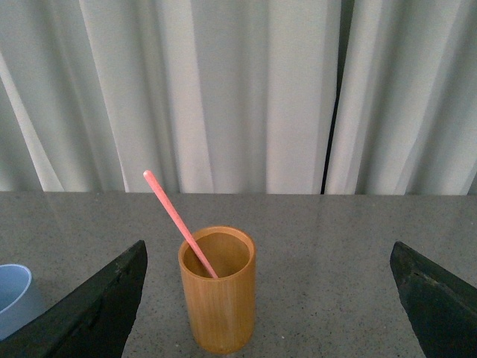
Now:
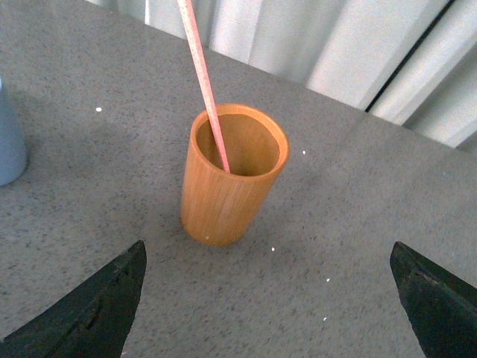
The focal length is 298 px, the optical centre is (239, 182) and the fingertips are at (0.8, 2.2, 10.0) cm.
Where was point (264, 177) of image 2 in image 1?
[243, 271]
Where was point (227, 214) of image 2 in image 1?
[229, 317]
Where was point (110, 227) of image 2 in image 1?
out of view
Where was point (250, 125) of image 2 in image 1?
[222, 239]
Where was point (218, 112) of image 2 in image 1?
[195, 238]
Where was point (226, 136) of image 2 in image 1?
[207, 254]
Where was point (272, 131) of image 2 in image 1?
[239, 237]
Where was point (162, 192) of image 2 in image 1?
[172, 321]
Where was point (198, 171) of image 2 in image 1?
[192, 286]
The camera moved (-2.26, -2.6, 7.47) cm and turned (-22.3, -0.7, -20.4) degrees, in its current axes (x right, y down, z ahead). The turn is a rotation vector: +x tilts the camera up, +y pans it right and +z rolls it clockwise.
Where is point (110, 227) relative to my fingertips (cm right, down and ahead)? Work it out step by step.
In image 1: out of view, so can't triangulate
Depth ≈ 30.0 cm
Right of the camera = (x − centre x) × depth / focal length = (110 − 239) × 30.0 / 298 = -13.0 cm
Down from the camera = (y − centre y) × depth / focal length = (227 − 182) × 30.0 / 298 = 4.5 cm
From the fingertips = (right, down, depth) − fingertips = (-13.0, 4.5, 30.0) − (0.8, 2.2, 10.0) = (-13.8, 2.3, 20.0) cm
Is that point where the fingertips would close? no
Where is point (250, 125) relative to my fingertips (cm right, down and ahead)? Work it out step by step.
In image 1: (222, 239)
Lens distortion: small
Without the rotation = (222, 239) rotated by (22.3, 0.7, 20.4) degrees = (227, 115)
Shift in x = 227 − 250 = -23 px
Pixels from centre = 227 − 239 = -12 px
Depth = (focal length × move right − pixels from centre × move ahead) / shift = (298 × (-2.26) − (-12) × 7.47) / (-23) = (-673.48 − (-89.64)) / (-23) = -583.84 / (-23) = 25.4 cm
Right of the camera = (x − centre x) × depth / focal length = (250 − 239) × 25.4 / 298 = 0.9 cm
Down from the camera = (y − centre y) × depth / focal length = (125 − 182) × 25.4 / 298 = -4.9 cm
From the fingertips = (right, down, depth) − fingertips = (0.9, -4.9, 25.4) − (0.8, 2.2, 10.0) = (0.1, -7.1, 15.4) cm
Is that point where the fingertips would close? no
